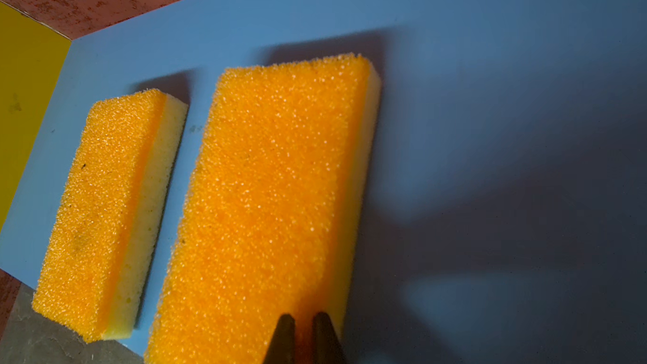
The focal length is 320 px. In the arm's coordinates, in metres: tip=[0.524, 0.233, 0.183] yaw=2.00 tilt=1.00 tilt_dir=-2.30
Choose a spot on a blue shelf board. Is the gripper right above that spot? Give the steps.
Blue shelf board: pixel (489, 48)
Going straight down, the gripper lands at: (324, 329)
Gap right in the image ≈ 0.067 m
Gap up in the image ≈ 0.082 m
Image right, in the arm's axes = (cos(yaw), sin(yaw)) = (cos(2.00), sin(2.00)) = (-0.416, 0.909)
Image up, in the arm's axes = (-sin(yaw), cos(yaw)) = (-0.909, -0.416)
Move = gap right * image right + gap up * image up = 0.067 * (-0.416, 0.909) + 0.082 * (-0.909, -0.416) = (-0.102, 0.027) m
New position = tip + move = (0.524, 0.233) + (-0.102, 0.027) = (0.422, 0.260) m
Length of the move = sqrt((-0.102)^2 + 0.027^2) = 0.106 m
Lined up (within 0.02 m)? 0.106 >= 0.02, so no
